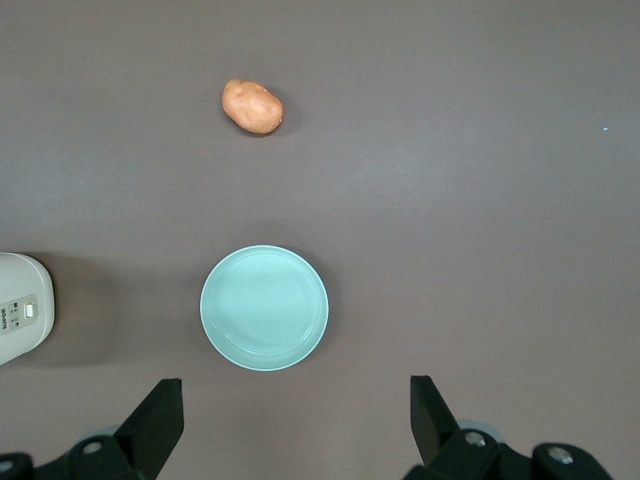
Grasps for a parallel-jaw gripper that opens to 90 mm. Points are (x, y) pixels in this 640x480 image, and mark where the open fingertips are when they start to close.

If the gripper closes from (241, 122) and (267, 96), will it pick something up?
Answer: No

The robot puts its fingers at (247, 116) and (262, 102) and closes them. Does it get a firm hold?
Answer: No

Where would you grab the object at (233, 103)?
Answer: [[242, 135], [264, 82]]

